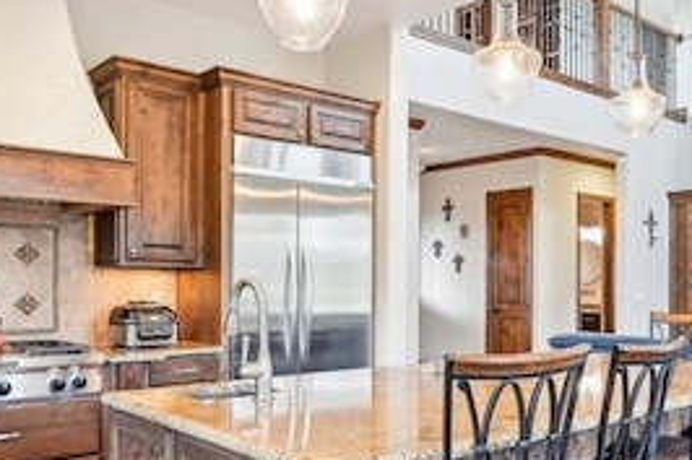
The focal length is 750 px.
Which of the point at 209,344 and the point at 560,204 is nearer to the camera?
the point at 209,344

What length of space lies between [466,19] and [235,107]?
2.68 m

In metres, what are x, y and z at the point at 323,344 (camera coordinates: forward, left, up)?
(4.48, 0.12, -0.70)

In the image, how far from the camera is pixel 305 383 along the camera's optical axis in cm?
261

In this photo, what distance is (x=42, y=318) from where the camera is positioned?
4.18 meters

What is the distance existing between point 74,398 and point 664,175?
22.4ft

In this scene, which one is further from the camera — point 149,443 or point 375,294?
point 375,294

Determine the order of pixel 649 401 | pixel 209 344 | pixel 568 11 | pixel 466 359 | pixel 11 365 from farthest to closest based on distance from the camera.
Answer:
1. pixel 568 11
2. pixel 209 344
3. pixel 11 365
4. pixel 649 401
5. pixel 466 359

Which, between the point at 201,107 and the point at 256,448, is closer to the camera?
the point at 256,448

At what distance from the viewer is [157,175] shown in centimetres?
430

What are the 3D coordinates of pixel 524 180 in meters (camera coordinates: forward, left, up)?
(8.42, -2.04, 0.54)

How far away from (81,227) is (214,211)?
752 mm

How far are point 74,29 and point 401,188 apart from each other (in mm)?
2145

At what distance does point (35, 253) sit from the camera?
4.20 meters

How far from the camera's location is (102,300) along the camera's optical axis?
4424 mm

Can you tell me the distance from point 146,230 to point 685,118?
6470 millimetres

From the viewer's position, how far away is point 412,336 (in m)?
7.23

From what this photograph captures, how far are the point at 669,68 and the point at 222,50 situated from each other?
567 cm

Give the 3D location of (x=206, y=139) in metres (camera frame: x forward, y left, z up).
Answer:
(4.41, 0.78, 0.51)

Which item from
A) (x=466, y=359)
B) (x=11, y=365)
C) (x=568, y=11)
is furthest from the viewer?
(x=568, y=11)

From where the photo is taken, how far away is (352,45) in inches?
206

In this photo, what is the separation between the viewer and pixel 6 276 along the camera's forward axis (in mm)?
4105

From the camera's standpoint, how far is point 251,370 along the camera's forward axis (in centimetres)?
268
